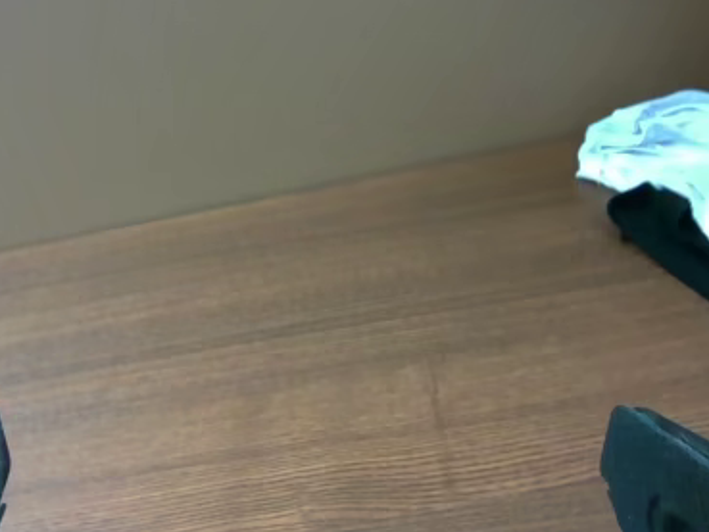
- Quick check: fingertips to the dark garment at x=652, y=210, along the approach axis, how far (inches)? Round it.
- Approximately 13 in.
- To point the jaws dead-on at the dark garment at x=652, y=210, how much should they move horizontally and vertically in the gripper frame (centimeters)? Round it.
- Move 24 cm to the right and 12 cm down.
